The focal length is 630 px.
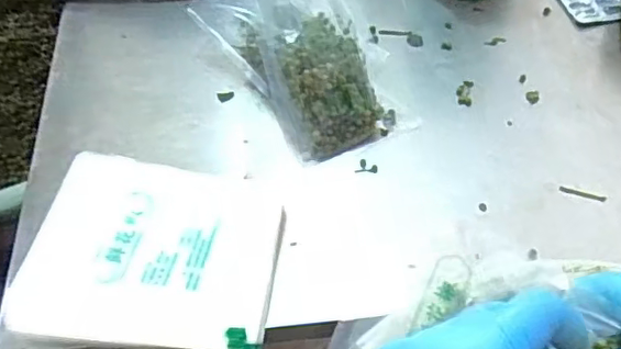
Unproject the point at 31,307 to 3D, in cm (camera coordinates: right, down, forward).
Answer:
(-15.6, 7.5, 36.6)

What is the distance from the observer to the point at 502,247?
1.323 ft

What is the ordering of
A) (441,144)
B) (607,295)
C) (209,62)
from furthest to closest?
1. (209,62)
2. (441,144)
3. (607,295)

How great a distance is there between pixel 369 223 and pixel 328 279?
5.1 centimetres

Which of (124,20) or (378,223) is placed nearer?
(378,223)

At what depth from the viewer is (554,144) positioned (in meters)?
0.459

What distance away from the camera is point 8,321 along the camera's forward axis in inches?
14.44

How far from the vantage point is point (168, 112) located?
0.484 m

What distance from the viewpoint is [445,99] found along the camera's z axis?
0.487 meters

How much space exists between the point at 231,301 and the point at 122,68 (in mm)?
231

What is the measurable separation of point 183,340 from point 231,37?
239 millimetres

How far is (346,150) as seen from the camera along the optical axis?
0.461m

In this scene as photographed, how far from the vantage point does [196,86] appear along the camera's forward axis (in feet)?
1.651

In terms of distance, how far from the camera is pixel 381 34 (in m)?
0.530

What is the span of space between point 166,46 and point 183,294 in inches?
9.24

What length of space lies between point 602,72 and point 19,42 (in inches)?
23.28

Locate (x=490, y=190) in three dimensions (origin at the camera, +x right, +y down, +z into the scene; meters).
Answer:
(0.127, 0.011, 0.432)

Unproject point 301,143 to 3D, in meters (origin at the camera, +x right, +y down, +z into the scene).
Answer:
(-0.006, -0.022, 0.453)

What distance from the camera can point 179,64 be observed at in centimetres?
51.5

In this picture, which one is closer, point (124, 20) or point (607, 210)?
point (607, 210)

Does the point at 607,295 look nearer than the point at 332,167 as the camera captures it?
Yes

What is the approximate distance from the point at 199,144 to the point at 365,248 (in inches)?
5.72

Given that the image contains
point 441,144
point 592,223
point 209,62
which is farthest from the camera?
point 209,62
